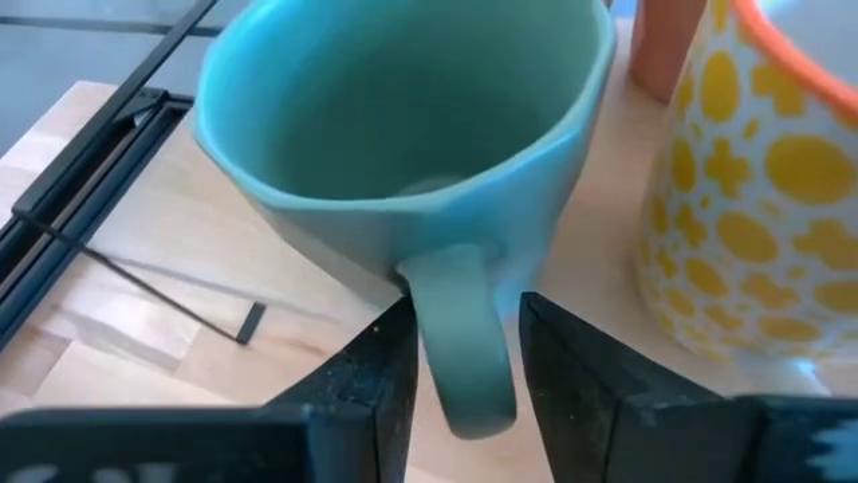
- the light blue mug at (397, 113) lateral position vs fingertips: left by 2cm
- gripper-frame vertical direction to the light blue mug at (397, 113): up
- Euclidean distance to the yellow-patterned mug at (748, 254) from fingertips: 6cm
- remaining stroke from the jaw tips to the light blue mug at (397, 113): 6cm
